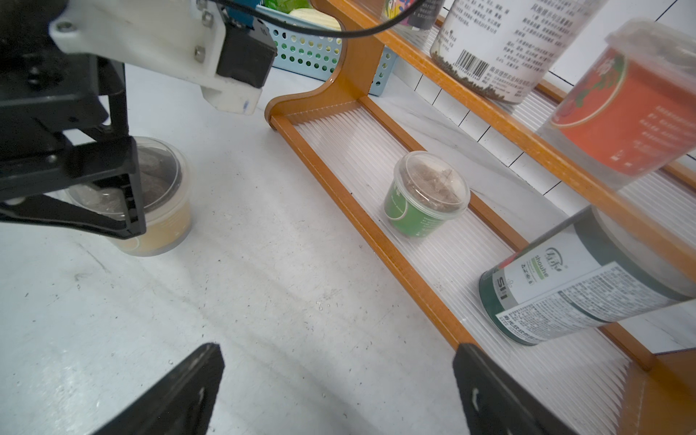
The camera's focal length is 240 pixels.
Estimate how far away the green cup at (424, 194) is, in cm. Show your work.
Actual size ≈ 8.4 cm
Opposite edges: (398, 230), (447, 164)
Apparent size = √((447 − 398)² + (230 − 164)²) = 82 px
Distance from the camera = focal length × actual size / apparent size = 240 × 8.4 / 82 = 24.6 cm
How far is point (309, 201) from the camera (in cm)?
29.5
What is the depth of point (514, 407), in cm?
6.9
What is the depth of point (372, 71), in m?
0.396
